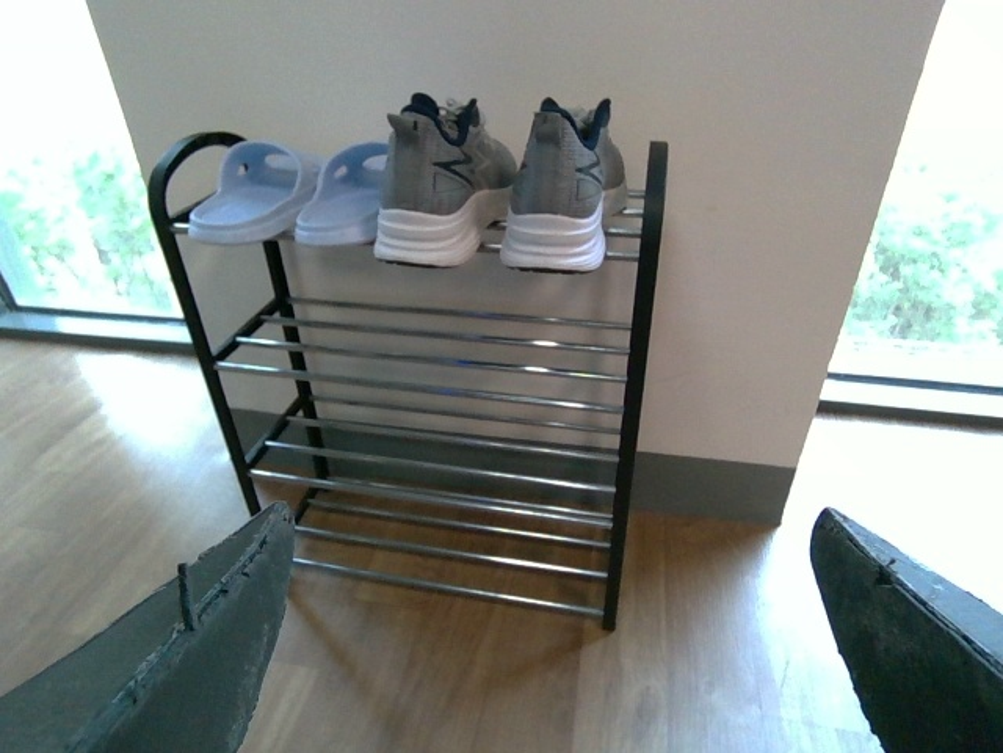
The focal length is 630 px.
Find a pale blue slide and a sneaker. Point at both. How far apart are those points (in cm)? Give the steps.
Pale blue slide: at (339, 215), depth ≈ 56.1 cm
Sneaker: at (447, 179), depth ≈ 51.5 cm
Gap in the image plane ≈ 10.3 cm
Depth gap = 56.1 - 51.5 = 4.6 cm
Straight-line distance = √(gap in the image plane² + depth gap²) = √(10.3² + 4.6²) = 11.3 cm
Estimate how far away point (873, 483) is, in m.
1.003
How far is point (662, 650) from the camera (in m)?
0.770
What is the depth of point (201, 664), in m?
0.073
